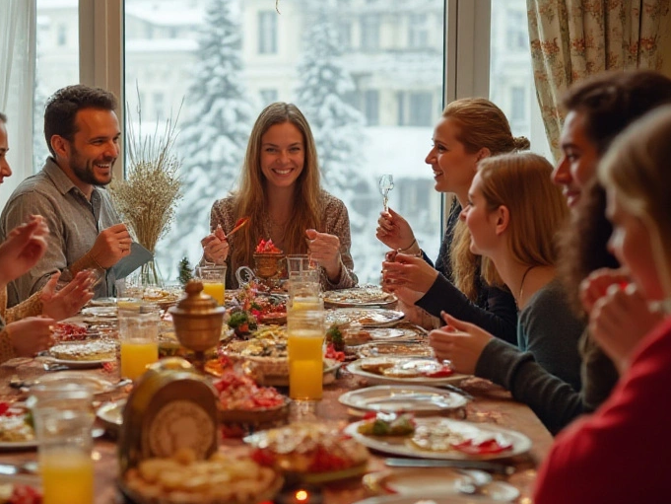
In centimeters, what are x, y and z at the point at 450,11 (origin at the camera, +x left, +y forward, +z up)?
(-55, 536, 116)

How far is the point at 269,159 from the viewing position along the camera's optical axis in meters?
4.74

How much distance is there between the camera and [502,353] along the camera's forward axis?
2.24m

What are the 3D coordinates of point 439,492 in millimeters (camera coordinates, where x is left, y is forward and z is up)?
(-142, 1533, -330)

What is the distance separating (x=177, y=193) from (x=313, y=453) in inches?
116

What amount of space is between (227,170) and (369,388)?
330 cm

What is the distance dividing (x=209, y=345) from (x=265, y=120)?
2.79 m

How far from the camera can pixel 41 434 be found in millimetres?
1379

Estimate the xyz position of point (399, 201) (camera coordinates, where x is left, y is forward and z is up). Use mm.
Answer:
(-314, 5500, 249)

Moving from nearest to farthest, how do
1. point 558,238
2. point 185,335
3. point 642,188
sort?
point 642,188 < point 185,335 < point 558,238

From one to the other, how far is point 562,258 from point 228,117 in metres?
3.47

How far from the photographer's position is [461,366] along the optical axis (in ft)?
7.53

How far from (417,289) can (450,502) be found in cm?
167

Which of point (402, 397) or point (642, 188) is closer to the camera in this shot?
point (642, 188)

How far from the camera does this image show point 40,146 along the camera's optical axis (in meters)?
5.28

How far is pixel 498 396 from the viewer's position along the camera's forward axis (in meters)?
2.24

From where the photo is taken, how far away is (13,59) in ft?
16.7

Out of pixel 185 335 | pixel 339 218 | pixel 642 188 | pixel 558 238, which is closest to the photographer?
pixel 642 188

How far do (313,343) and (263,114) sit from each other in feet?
8.99

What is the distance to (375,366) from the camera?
8.26ft

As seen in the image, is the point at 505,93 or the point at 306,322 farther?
the point at 505,93

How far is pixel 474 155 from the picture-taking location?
389cm

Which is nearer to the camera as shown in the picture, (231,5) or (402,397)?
(402,397)
